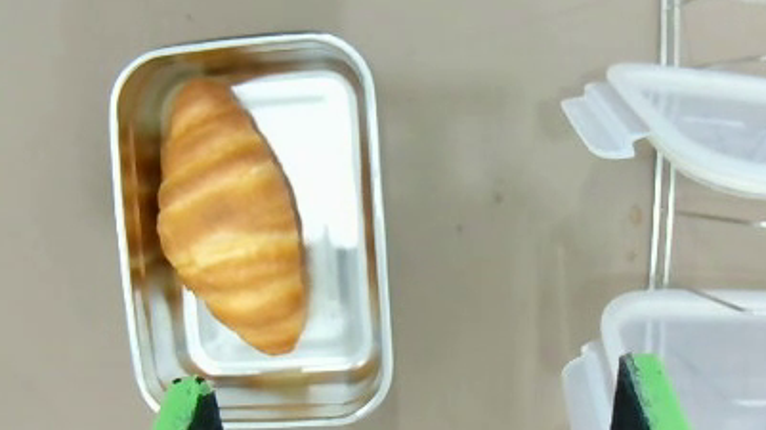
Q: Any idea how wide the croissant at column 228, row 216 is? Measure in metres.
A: ~0.071 metres
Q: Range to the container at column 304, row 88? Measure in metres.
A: ~0.363 metres
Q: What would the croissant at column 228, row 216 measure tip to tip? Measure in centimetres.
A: ~13.1 centimetres
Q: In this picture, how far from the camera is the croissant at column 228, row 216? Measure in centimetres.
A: ~32.3 centimetres
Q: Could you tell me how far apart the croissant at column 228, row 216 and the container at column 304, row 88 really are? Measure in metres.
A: ~0.085 metres
